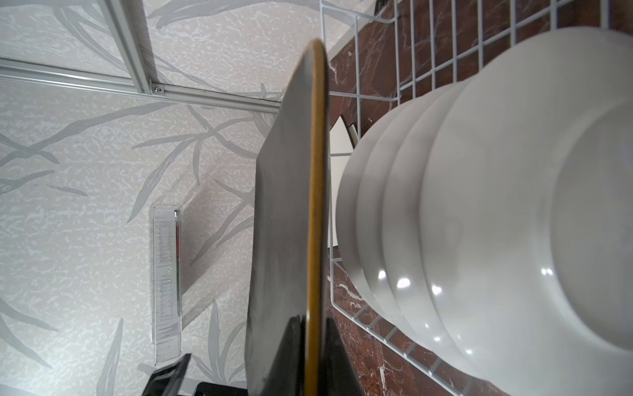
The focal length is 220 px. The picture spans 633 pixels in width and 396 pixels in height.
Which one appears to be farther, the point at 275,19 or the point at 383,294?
the point at 275,19

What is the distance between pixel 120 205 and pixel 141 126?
0.209 metres

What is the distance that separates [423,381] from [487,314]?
31.5 centimetres

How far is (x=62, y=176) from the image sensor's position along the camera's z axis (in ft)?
1.783

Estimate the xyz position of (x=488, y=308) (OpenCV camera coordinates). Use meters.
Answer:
(0.083, 0.047, 0.102)

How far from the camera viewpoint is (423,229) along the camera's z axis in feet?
0.385

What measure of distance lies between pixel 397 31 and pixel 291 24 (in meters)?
0.220

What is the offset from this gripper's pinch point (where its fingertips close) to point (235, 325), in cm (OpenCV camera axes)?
(-23.4, 33.2, 63.0)

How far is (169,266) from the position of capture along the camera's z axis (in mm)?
550

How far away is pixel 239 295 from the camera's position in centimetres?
73.2

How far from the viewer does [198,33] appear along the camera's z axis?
1.492 feet

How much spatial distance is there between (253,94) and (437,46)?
1.851ft

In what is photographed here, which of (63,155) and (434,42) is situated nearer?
(434,42)

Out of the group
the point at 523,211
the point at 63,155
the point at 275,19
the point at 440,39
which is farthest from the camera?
the point at 63,155

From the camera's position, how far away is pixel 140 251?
0.613 m

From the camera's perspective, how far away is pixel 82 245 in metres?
0.557

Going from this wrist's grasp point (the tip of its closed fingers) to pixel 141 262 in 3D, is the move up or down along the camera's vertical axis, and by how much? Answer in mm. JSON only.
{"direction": "down", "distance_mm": 112}

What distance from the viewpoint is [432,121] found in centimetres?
13.2

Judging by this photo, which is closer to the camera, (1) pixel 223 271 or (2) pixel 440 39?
(2) pixel 440 39

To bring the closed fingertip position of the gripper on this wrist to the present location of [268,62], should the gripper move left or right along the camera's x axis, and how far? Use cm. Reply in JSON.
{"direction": "left", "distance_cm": 9.9}

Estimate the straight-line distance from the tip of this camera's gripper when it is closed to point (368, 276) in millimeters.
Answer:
79

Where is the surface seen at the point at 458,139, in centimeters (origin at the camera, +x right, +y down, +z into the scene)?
(7.3, -2.7, 10.9)

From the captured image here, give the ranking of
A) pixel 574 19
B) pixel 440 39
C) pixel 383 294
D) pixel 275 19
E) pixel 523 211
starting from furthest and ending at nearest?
pixel 275 19 → pixel 440 39 → pixel 574 19 → pixel 383 294 → pixel 523 211

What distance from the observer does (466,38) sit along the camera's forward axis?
255 mm

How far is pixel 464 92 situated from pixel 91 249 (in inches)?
31.25

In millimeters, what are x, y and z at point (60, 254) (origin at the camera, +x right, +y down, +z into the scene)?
(-600, 123, 539)

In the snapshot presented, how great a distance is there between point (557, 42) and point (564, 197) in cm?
7.6
